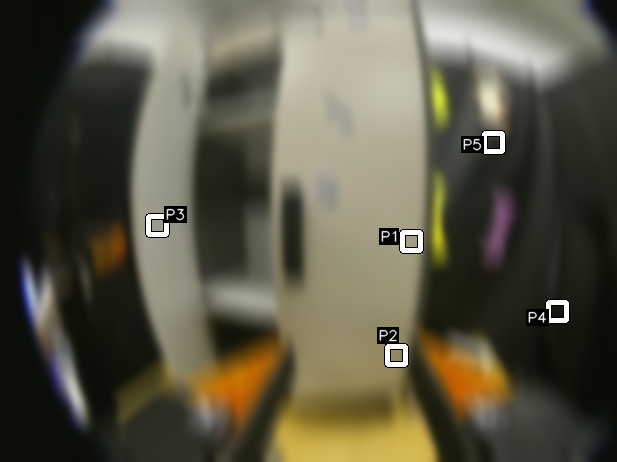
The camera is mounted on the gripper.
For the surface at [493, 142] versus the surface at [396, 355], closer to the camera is the surface at [396, 355].
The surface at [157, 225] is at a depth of 457 mm.
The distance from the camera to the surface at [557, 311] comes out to 661 mm.
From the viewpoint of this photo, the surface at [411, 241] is 406 mm away.
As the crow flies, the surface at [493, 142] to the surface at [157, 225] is 1161 mm.
